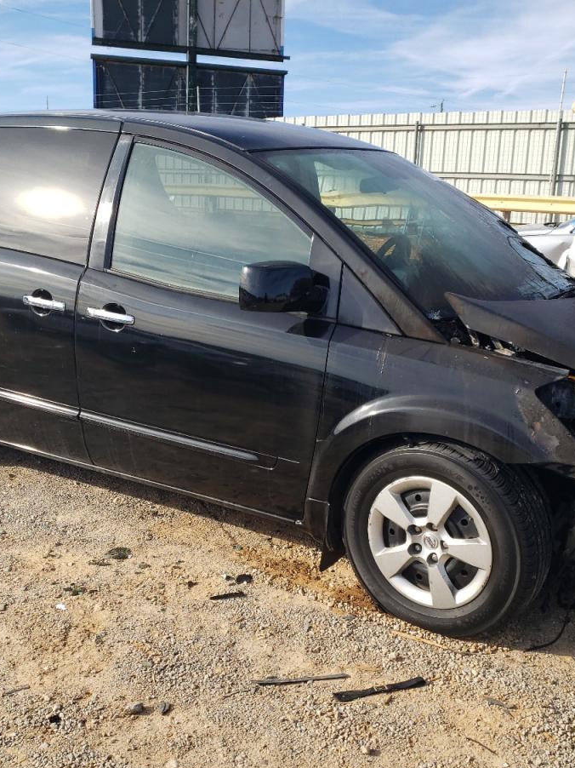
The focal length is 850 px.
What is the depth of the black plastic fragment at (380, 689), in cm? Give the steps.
Opposite edges: (333, 698), (427, 681)
Physical size ≈ 32.4 cm
Size in pixels = sqrt((427 - 333)^2 + (698 - 681)^2) = 96 px
Depth = focal length * physical size / size in pixels = 850 * 32.4 / 96 = 286.9 cm
